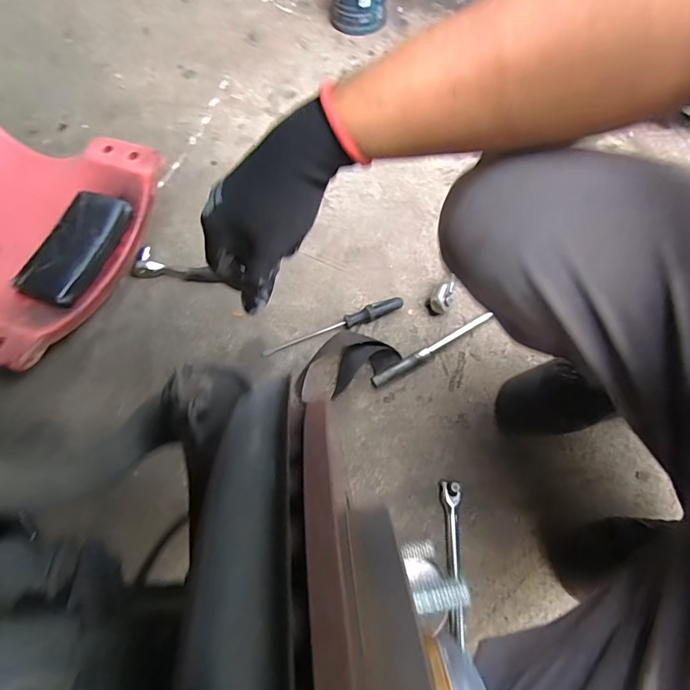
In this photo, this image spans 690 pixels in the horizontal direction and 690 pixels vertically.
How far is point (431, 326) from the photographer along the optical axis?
28.14 inches

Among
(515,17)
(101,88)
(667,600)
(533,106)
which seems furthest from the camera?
(101,88)

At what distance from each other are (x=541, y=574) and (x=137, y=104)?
115.4 cm

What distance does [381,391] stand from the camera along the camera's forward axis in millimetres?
668

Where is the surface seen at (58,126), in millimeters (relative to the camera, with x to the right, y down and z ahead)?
(-595, -453, 878)

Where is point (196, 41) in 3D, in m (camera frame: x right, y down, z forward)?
(-0.341, -0.695, 0.970)

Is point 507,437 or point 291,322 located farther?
point 291,322

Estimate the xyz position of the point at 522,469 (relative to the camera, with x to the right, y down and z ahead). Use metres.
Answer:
(0.264, 0.185, 0.628)

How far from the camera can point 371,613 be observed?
140 mm

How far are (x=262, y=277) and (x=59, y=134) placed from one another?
0.853 meters

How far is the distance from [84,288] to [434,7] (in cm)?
103.7

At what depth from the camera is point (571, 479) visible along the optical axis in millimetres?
623

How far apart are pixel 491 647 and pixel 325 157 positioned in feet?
1.416

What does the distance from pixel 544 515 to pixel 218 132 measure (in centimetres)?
91.6

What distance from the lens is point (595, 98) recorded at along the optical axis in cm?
22.3

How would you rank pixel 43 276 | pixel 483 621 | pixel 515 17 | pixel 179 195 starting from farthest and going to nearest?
1. pixel 179 195
2. pixel 43 276
3. pixel 483 621
4. pixel 515 17

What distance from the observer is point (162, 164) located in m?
0.717

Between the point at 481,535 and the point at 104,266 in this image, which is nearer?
the point at 481,535

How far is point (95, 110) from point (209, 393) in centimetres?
100.2

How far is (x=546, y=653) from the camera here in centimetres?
36.0

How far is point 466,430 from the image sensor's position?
64.7 cm

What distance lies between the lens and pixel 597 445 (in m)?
0.633

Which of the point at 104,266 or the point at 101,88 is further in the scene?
the point at 101,88
